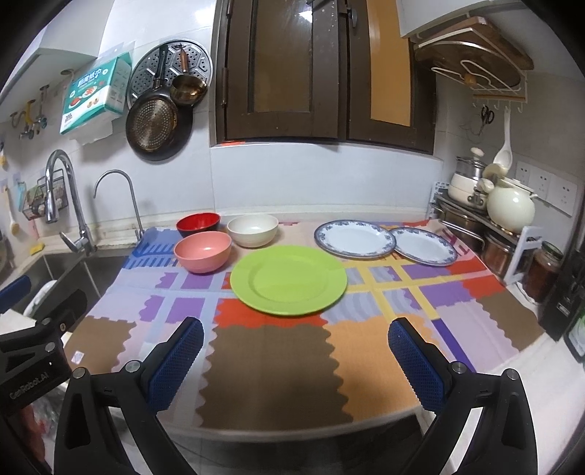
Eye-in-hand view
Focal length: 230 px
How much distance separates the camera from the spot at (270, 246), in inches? 21.6 in
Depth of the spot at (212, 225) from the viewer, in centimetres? 51.1 cm
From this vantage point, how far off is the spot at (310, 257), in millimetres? 483 mm
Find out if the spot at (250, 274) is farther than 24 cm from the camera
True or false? true
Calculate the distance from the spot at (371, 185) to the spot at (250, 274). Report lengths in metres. 0.459 m
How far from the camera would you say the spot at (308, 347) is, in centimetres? 29.3 cm
